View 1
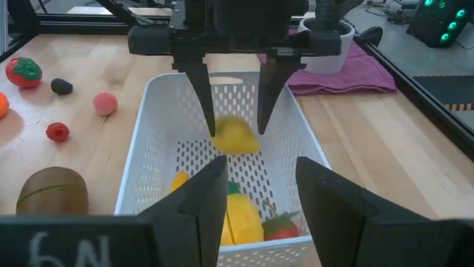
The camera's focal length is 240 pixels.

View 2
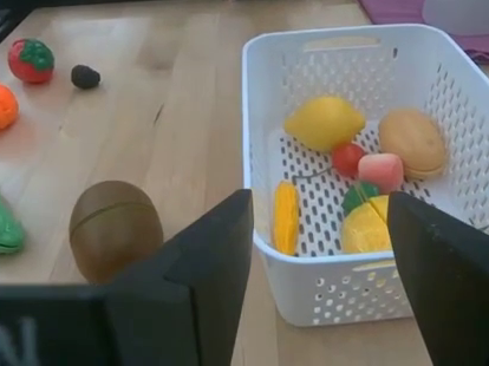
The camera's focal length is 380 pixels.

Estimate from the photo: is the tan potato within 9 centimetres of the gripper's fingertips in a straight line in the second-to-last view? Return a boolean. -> False
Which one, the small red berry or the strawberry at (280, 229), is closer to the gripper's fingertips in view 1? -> The strawberry.
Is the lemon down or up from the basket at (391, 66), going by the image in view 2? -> Down.
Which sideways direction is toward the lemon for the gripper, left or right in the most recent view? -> Right.
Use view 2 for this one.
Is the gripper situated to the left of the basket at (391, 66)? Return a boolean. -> True
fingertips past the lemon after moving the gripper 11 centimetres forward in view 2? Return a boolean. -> False
